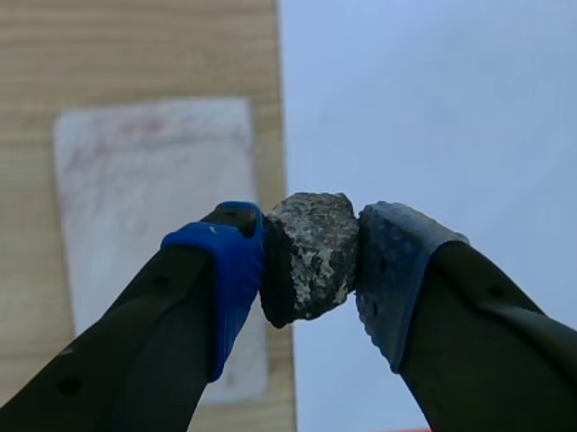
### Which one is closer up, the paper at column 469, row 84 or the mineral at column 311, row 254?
The mineral

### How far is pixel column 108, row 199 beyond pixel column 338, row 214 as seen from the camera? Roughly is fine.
3 cm

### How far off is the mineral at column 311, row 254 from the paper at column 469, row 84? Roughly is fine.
10 cm

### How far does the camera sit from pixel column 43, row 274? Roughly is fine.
18 cm

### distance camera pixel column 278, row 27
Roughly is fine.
18 cm

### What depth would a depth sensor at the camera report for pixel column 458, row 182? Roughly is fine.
20 cm

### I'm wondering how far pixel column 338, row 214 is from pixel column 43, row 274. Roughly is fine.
11 cm

